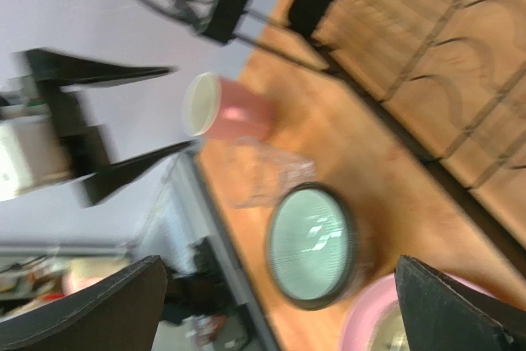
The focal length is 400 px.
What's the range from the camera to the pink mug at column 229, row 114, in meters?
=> About 0.497 meters.
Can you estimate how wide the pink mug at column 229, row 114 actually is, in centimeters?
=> About 7.7 centimeters.
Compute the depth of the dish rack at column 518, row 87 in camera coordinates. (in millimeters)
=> About 317 millimeters.
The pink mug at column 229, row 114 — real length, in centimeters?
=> About 12.5 centimeters.
